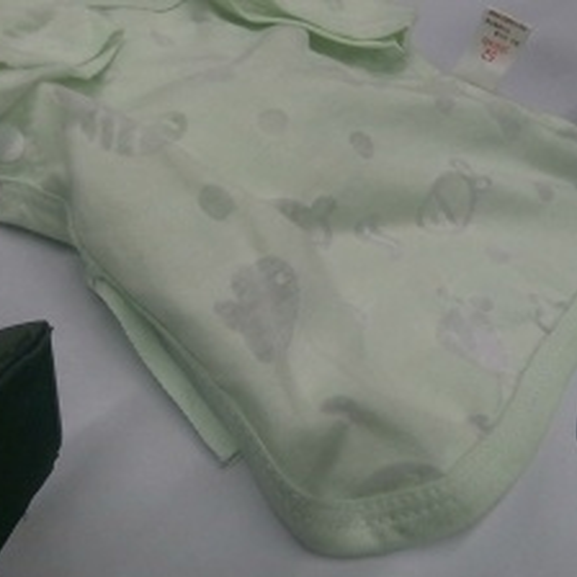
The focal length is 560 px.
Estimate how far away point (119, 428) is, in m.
0.12
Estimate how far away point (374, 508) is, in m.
0.12
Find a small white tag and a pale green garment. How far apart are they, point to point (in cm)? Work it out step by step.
Small white tag: at (485, 63), depth ~ 22.4 cm
Pale green garment: at (354, 233), depth ~ 17.0 cm
Gap across the image ~ 9.8 cm
Depth gap = 22.4 - 17.0 = 5.4 cm
Total distance = sqrt(gap across the image**2 + depth gap**2) = sqrt(9.8**2 + 5.4**2) = 11.2 cm
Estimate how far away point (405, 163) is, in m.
0.17
